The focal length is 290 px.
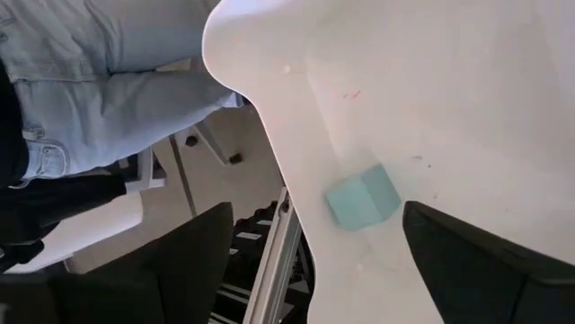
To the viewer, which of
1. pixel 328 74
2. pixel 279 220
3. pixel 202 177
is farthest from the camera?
pixel 202 177

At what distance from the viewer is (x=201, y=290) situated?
78mm

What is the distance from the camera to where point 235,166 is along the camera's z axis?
1.501m

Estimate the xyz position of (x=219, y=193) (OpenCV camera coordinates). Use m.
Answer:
(-0.394, 0.167, 1.650)

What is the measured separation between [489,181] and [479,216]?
22 mm

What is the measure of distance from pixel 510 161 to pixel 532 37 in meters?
0.058

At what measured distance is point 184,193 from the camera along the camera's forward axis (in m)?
1.856

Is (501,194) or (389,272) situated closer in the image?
(501,194)

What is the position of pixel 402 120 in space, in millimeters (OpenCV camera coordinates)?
(69, -26, 175)

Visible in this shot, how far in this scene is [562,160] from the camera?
13.5 centimetres

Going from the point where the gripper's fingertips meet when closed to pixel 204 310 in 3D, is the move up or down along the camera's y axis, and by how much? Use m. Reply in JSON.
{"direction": "down", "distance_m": 0.022}

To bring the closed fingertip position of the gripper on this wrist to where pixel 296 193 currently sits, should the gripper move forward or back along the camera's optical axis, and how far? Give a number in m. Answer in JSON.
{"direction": "forward", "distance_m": 0.069}

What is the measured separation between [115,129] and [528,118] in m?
0.599

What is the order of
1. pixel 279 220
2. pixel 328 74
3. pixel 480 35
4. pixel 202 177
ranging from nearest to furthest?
pixel 480 35, pixel 328 74, pixel 279 220, pixel 202 177

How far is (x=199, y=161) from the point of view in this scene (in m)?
1.677

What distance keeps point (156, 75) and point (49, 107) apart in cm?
20.7

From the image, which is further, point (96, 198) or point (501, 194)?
point (96, 198)

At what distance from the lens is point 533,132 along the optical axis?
0.454 ft

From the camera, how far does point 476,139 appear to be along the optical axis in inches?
6.05

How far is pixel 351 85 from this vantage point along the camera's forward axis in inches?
7.47

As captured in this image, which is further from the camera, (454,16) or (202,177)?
(202,177)

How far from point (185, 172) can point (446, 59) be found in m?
1.808

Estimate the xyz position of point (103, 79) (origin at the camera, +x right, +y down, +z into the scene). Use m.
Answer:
(-0.335, -0.151, 0.521)

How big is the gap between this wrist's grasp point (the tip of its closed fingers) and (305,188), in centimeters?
7.6

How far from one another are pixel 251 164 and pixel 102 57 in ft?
3.107

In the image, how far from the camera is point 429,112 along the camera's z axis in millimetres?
165

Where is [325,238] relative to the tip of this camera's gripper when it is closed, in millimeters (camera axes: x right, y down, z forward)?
(13, 30, 79)
